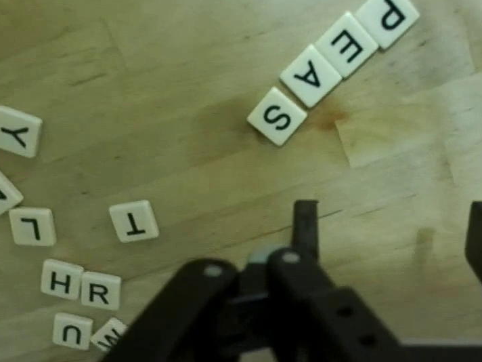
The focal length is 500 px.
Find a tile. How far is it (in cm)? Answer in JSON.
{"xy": [276, 117], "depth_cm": 21.0}
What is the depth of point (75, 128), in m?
0.22
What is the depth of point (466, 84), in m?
0.20
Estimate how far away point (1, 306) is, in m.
0.26
